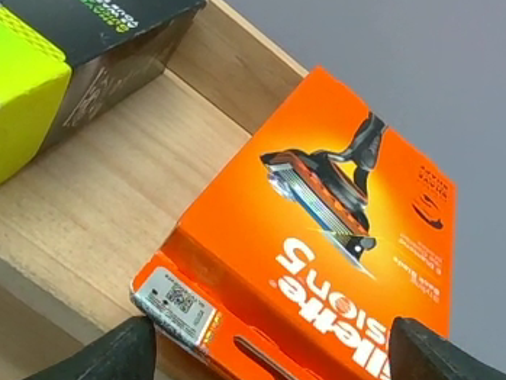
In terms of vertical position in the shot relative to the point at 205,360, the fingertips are further up.
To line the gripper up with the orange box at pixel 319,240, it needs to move 1.9 centimeters right.
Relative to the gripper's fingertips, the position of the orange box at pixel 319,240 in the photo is higher.
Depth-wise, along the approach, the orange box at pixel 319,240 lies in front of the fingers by 4.5 centimeters.
